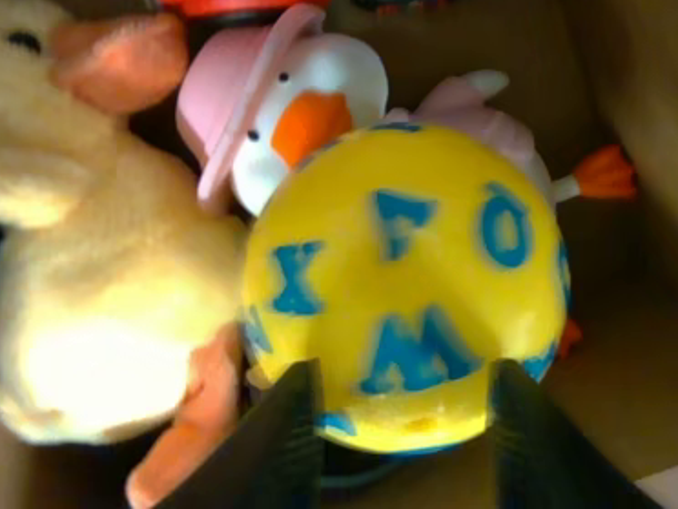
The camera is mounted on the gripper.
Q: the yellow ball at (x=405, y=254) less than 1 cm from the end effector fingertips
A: No.
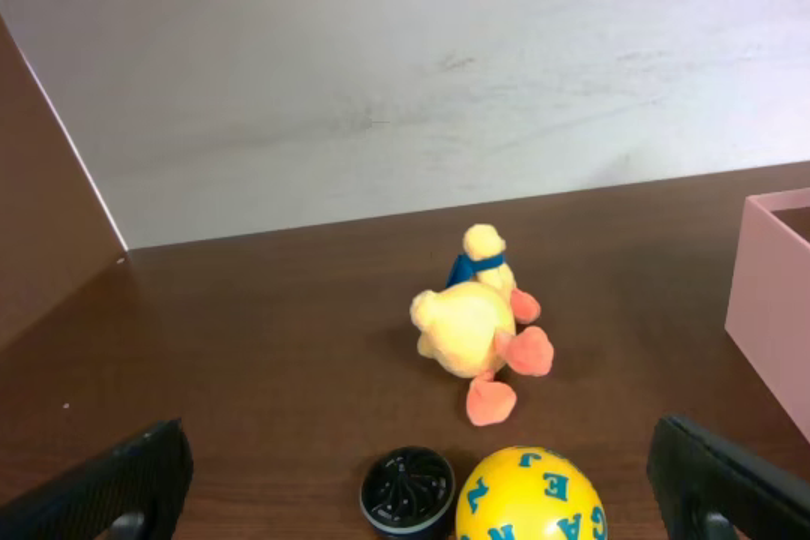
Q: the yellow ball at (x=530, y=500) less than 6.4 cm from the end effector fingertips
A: No.
